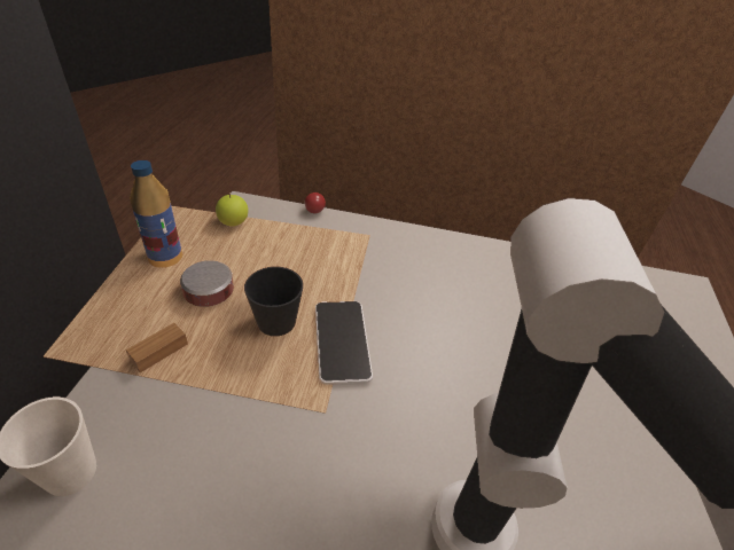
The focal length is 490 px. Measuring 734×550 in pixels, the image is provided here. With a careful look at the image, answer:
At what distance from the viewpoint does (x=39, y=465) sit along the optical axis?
1.563ft

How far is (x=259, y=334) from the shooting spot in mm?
751

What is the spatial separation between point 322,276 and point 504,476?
52.2 cm

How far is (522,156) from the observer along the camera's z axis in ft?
3.849

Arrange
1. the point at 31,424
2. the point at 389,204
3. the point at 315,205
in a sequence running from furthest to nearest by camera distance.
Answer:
the point at 389,204, the point at 315,205, the point at 31,424

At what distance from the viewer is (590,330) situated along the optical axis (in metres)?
0.280

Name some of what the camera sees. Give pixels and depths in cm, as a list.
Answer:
- block (156,347): 68.4 cm
- phone (342,344): 73.8 cm
- cup (44,441): 55.3 cm

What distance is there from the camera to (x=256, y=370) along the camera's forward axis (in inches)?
27.53

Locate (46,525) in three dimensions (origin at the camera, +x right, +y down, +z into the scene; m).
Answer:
(-0.361, 0.283, 0.522)

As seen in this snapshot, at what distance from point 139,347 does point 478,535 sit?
0.503 m

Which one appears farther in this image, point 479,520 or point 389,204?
point 389,204

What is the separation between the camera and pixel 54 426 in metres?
0.554

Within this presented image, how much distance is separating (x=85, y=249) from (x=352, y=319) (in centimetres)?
74.9

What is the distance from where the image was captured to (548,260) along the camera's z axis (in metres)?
0.281

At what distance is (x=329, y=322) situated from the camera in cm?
76.9

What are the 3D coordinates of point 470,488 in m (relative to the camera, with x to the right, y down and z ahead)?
(0.100, 0.208, 0.482)

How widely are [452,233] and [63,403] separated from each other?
723mm
